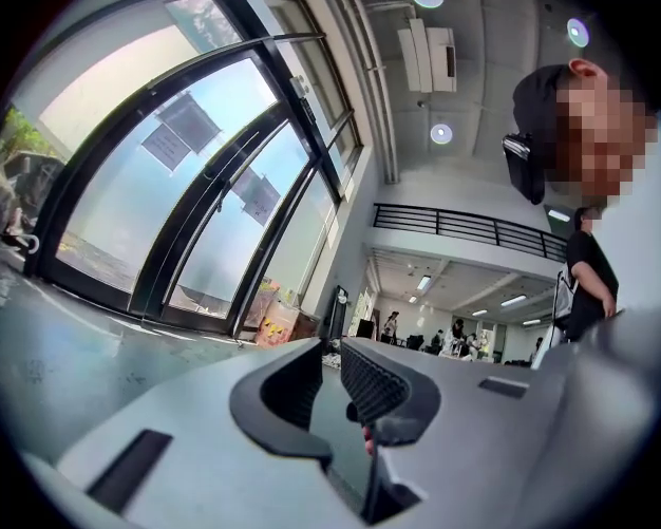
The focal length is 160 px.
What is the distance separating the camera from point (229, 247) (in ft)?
3.918

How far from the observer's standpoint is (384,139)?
10.011 feet

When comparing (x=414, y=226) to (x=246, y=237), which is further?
(x=414, y=226)

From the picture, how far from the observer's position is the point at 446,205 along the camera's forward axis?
3203 mm

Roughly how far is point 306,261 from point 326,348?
135.6 cm

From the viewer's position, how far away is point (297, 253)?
2.071m

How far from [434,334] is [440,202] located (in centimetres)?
482.6

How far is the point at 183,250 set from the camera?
2.758 feet

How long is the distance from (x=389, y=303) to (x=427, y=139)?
5.821 m

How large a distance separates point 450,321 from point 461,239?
4182mm

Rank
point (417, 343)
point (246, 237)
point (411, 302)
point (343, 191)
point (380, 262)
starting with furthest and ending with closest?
point (411, 302), point (417, 343), point (380, 262), point (343, 191), point (246, 237)

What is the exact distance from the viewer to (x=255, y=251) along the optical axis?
4.680ft

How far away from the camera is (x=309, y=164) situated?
1.860 m

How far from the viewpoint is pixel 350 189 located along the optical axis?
9.193ft

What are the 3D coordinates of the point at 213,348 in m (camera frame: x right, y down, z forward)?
(-0.817, 0.592, 0.888)

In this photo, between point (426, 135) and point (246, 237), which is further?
point (426, 135)

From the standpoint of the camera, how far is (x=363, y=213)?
323.6 centimetres

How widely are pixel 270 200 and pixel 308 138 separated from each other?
104.2 centimetres

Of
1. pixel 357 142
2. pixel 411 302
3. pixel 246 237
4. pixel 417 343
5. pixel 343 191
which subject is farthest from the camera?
pixel 411 302

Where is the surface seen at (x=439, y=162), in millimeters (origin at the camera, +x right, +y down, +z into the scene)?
(3048, -2870, 3471)

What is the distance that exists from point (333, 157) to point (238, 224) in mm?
2134

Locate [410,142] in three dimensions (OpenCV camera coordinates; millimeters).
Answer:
(2106, -3252, 3335)

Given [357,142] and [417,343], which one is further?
[417,343]
